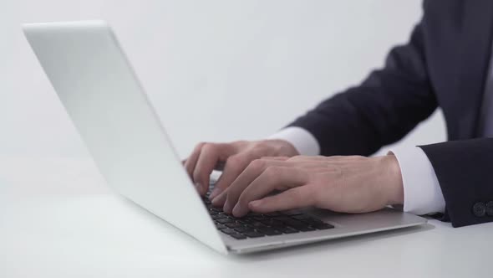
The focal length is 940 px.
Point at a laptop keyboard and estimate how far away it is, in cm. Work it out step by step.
Location: (263, 222)
Edges: (211, 217), (333, 227)
Span in pixels = sqrt((333 - 211)^2 + (227 - 217)^2) = 122 px
Physical span: about 11.4 cm
Distance from the camera = focal length * physical span / span in pixels = 940 * 11.4 / 122 = 87.8 cm
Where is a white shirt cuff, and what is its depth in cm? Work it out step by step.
Location: (419, 182)
Edges: (407, 148), (429, 213)
Span in pixels = sqrt((429 - 407)^2 + (213 - 148)^2) = 69 px
Physical span: about 6.9 cm
Distance from the camera = focal length * physical span / span in pixels = 940 * 6.9 / 69 = 94.0 cm
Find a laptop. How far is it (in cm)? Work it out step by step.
Location: (153, 151)
Edges: (26, 34), (414, 225)
Span in pixels = sqrt((414 - 26)^2 + (225 - 34)^2) = 432 px
Physical span: about 38.9 cm
Distance from the camera = focal length * physical span / span in pixels = 940 * 38.9 / 432 = 84.6 cm
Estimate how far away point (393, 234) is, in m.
0.89
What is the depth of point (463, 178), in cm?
94.8
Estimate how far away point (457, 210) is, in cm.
93.0
